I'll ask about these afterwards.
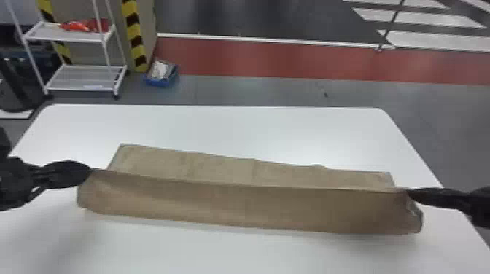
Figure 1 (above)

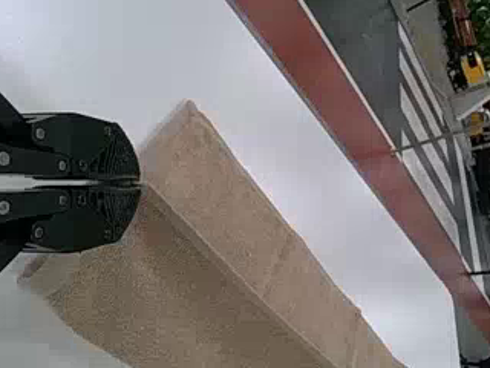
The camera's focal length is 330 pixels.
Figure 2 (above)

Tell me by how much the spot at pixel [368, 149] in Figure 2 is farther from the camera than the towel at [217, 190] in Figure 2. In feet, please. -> The depth of the spot at pixel [368, 149] in Figure 2 minus the depth of the towel at [217, 190] in Figure 2 comes out to 8.7 ft.
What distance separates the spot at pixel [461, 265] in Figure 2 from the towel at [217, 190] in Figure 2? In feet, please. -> Taking depth into account, the spot at pixel [461, 265] in Figure 2 and the towel at [217, 190] in Figure 2 are 18.0 ft apart.
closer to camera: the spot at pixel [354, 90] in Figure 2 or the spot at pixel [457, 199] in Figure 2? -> Checking the spot at pixel [354, 90] in Figure 2 against the spot at pixel [457, 199] in Figure 2, the one with less depth is the spot at pixel [354, 90] in Figure 2.
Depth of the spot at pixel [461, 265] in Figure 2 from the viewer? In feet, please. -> In camera coordinates, the spot at pixel [461, 265] in Figure 2 has a depth of 15.3 ft.
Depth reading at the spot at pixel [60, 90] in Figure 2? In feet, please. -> The spot at pixel [60, 90] in Figure 2 is at a depth of 0.8 ft.
